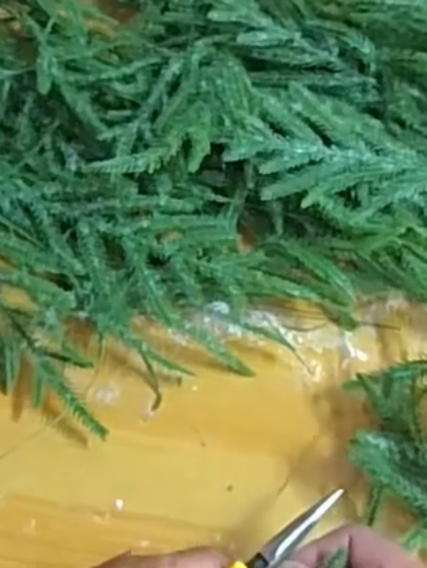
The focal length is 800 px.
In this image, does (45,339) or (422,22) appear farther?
(422,22)

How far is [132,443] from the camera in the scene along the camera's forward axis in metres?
0.490

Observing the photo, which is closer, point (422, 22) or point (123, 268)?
point (123, 268)

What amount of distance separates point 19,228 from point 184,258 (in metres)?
0.113

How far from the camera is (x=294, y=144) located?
0.522 meters

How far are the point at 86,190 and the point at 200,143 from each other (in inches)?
3.32

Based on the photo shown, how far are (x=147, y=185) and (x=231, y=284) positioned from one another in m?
0.094

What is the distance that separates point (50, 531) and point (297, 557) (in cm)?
13.9

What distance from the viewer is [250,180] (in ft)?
1.739

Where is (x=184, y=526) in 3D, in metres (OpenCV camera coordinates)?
(-0.017, 0.135, 0.472)

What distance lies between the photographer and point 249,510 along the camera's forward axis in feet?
1.564

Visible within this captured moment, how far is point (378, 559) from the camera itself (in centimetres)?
39.6

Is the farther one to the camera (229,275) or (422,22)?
(422,22)

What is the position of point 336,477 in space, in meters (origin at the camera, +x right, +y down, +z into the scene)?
(0.072, 0.111, 0.489)

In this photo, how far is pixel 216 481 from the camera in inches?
19.11

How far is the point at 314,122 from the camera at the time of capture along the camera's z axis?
527 mm

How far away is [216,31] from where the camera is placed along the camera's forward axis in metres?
0.581

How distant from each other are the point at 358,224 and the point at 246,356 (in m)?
0.112

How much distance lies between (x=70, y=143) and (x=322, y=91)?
189mm

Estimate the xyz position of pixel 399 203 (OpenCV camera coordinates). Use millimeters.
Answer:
(124, -55, 539)

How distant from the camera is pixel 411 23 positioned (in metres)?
0.561
